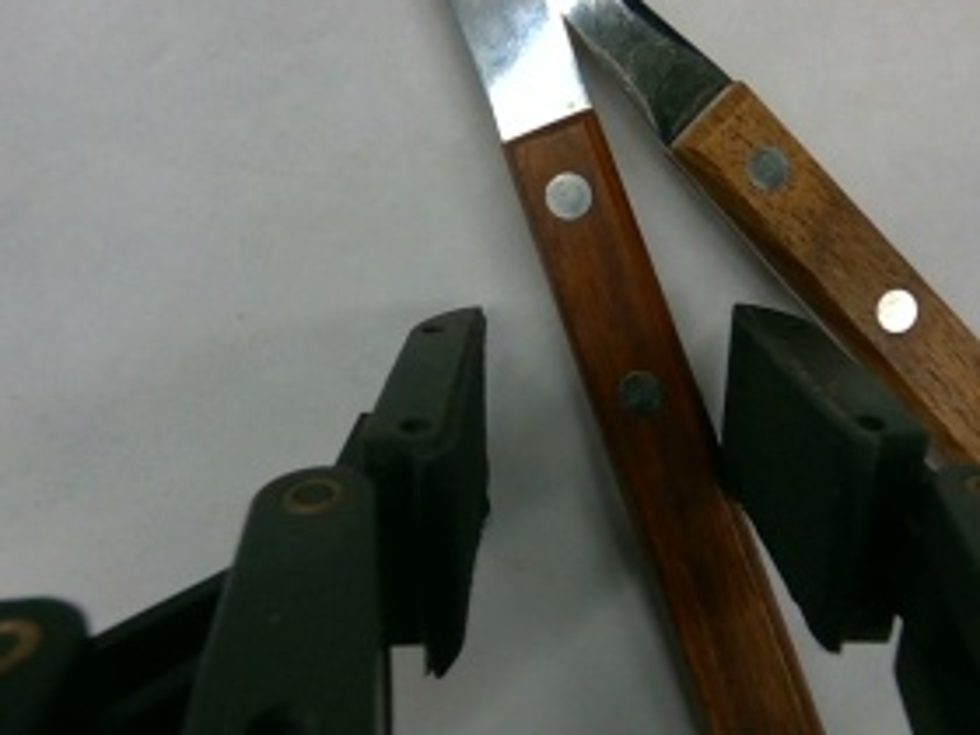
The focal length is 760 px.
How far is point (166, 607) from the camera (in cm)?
6.1
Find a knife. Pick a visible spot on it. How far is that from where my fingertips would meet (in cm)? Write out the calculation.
Where the fingertips would meet: pixel (614, 359), depth ~ 11.2 cm
Knife: pixel (740, 152), depth ~ 10.0 cm
Forward = object depth - fingertip depth = 10.0 - 11.2 = -1.2 cm
Right of the fingertips ~ 1.5 cm
Down from the fingertips ~ -2.8 cm
Straight-line distance = sqrt(forward**2 + right**2 + down**2) = sqrt((-1.2)**2 + 1.5**2 + (-2.8)**2) = 3.4 cm
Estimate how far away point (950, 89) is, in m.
0.113
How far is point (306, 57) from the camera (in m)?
0.105
